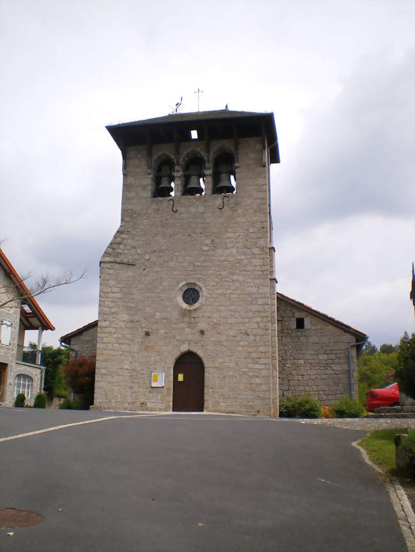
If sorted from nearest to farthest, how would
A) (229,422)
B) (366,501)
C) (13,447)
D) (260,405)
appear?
(366,501) < (13,447) < (229,422) < (260,405)

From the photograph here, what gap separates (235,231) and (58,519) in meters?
14.8

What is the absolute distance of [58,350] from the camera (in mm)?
32375

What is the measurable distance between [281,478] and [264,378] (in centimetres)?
1099

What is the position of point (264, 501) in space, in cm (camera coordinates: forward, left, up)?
(596, -61, -243)

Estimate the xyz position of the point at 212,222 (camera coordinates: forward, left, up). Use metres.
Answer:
(19.50, -0.19, 1.88)

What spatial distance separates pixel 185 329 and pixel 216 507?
42.6ft

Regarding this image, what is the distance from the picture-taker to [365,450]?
8.87 meters

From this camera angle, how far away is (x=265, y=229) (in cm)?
1916

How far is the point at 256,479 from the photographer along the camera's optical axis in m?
6.80

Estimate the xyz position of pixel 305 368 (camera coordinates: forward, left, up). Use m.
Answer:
(20.44, -3.61, -3.40)

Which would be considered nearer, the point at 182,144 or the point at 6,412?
the point at 6,412

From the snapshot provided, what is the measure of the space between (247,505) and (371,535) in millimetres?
1280

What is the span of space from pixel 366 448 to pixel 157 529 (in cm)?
502

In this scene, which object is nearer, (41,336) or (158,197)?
(158,197)

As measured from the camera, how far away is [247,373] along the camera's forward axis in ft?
59.0

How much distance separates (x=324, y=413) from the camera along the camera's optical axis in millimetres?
17797

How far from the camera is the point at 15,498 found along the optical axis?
5750 millimetres

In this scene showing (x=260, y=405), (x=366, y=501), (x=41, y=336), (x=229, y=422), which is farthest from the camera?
(x=41, y=336)

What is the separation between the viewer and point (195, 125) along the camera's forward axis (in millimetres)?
19859

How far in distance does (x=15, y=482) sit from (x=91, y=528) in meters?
1.71

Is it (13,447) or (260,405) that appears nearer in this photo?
(13,447)

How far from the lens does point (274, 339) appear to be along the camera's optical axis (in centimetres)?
1834
